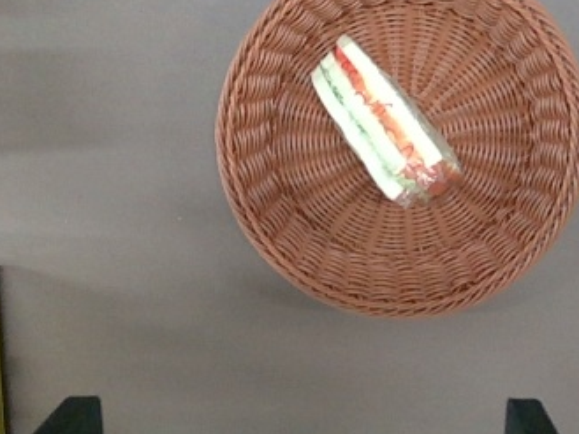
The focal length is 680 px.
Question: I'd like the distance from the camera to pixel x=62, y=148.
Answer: 0.626 metres from the camera.

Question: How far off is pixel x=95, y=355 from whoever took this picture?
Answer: That's 0.670 metres.

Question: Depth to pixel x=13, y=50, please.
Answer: Close to 0.611 metres.

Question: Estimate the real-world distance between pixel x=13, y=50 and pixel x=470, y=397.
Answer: I get 0.516 metres.

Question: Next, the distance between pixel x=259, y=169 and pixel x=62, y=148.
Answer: Straight line: 0.184 metres.

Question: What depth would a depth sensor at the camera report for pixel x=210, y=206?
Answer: I'd say 0.621 metres.

